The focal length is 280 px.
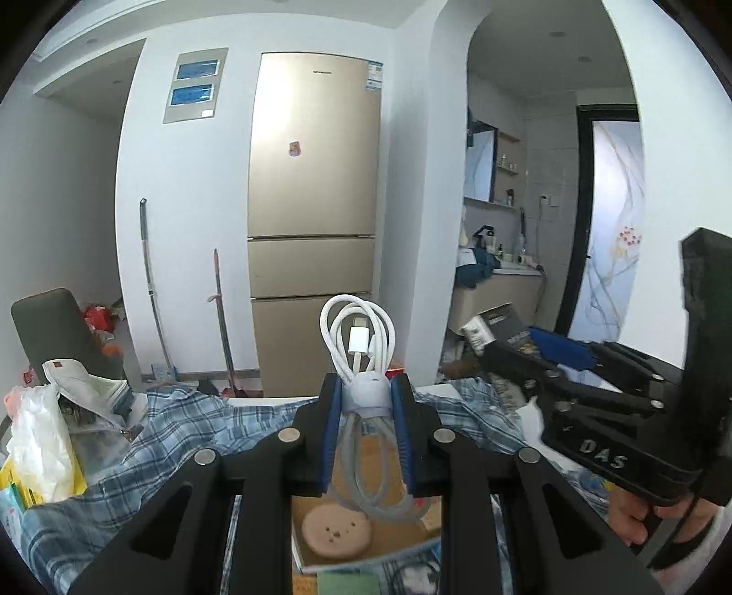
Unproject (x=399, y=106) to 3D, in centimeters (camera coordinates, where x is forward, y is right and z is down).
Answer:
(133.7, 19.7, -118.7)

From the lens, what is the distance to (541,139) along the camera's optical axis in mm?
1614

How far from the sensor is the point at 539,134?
1621mm

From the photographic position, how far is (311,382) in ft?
4.29

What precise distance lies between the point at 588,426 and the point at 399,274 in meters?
1.51

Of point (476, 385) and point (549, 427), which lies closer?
point (549, 427)

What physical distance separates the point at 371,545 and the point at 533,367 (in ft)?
0.93

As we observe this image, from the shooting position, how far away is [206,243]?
1375 millimetres

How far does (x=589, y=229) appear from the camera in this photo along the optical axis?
4.690 ft

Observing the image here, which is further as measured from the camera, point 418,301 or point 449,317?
point 449,317

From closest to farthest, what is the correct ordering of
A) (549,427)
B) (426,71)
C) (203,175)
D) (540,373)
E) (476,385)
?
(549,427)
(540,373)
(476,385)
(426,71)
(203,175)

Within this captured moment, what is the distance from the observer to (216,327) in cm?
155.2

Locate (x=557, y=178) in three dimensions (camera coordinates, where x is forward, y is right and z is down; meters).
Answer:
(1.583, 1.441, -0.977)

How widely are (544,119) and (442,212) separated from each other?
1497mm

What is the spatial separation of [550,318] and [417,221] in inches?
53.16

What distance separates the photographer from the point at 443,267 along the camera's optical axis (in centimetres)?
141.0

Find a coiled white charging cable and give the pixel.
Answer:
(358, 341)

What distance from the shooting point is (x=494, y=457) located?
2.67 inches
